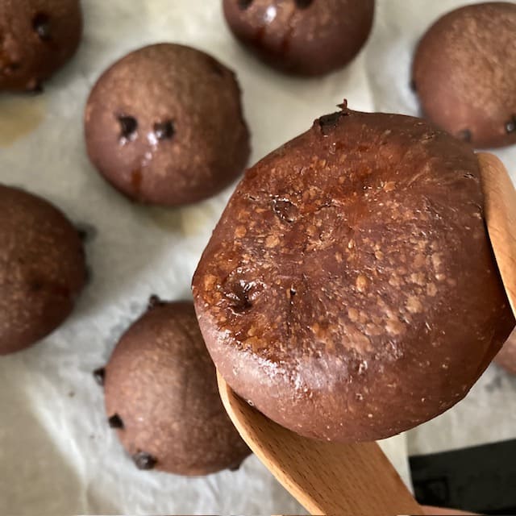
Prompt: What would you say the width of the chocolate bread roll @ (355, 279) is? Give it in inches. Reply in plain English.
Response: Probably around 3.5 inches.

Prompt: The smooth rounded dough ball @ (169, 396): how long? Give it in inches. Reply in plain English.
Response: That's around 2.7 inches.

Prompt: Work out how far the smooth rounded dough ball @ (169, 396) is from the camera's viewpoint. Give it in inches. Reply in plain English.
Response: About 14.4 inches.

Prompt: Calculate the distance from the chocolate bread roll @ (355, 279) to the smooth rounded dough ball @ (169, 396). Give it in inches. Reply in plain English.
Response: About 5.1 inches apart.

